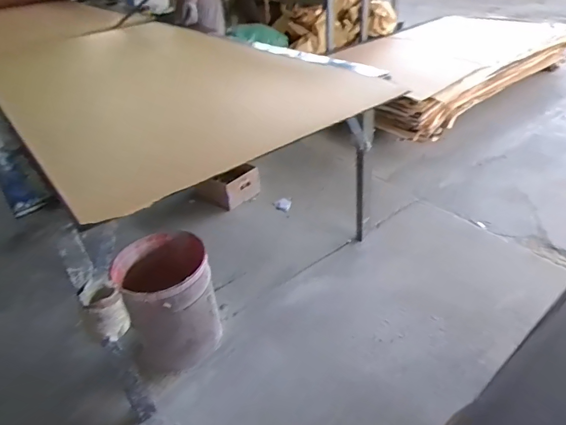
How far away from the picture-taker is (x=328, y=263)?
1.793 metres

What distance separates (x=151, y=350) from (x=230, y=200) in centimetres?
117.7

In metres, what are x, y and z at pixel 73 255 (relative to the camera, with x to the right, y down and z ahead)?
(-0.564, 0.115, 1.069)

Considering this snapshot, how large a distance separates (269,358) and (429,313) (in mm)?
635

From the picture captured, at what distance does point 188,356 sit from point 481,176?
5.725 feet

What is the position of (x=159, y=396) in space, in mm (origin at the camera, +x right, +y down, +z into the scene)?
(-408, 610, 1318)

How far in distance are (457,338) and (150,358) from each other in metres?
1.073

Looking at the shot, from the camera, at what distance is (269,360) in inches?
55.32

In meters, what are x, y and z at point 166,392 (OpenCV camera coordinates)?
(-0.390, 0.601, 1.332)

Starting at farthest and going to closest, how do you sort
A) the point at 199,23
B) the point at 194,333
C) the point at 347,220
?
the point at 199,23, the point at 347,220, the point at 194,333

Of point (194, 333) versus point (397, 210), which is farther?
point (397, 210)

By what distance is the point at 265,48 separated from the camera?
2009 millimetres

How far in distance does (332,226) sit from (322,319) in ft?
2.206

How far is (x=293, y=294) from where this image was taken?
1.638 m

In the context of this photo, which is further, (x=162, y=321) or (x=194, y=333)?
(x=194, y=333)

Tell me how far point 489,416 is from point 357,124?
118.3 centimetres

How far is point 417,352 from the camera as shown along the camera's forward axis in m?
1.418

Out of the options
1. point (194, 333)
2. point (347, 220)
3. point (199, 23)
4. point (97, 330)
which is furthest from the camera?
point (199, 23)

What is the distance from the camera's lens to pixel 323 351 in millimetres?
1416

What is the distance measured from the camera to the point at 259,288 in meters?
1.720

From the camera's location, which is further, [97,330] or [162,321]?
[162,321]

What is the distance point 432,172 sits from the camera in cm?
219.9

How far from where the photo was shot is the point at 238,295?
168.8 cm
